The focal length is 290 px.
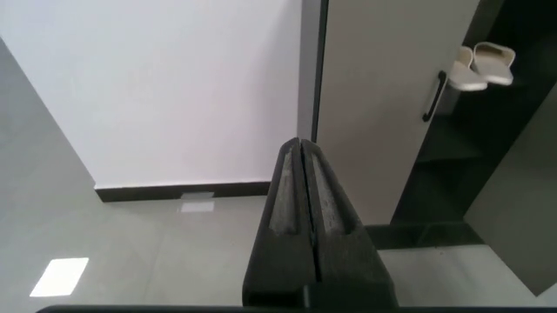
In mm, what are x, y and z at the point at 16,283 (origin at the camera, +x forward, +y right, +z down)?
(787, -722, 339)

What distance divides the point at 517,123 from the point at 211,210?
864mm

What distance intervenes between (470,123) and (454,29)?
411 millimetres

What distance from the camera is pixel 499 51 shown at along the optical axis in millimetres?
601

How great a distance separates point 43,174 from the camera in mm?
1084

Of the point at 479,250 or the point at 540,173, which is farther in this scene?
the point at 479,250

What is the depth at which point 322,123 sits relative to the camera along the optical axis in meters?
0.53

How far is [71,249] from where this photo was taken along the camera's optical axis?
85.8cm

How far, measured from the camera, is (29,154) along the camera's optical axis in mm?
1157

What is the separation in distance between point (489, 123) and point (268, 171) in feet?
2.03

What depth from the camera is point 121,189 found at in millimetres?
950

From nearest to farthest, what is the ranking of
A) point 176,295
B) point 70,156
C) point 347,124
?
point 347,124 < point 176,295 < point 70,156

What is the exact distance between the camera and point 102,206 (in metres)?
0.98

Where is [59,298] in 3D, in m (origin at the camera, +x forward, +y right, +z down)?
(0.750, -0.577, 0.365)

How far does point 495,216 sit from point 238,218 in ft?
2.34

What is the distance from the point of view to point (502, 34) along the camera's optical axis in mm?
640

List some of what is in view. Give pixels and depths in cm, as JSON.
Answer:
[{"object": "white slippers", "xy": [483, 64], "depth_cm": 58.9}, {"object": "grey floor", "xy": [130, 235], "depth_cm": 89.8}]

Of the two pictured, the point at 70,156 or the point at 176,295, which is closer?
the point at 176,295
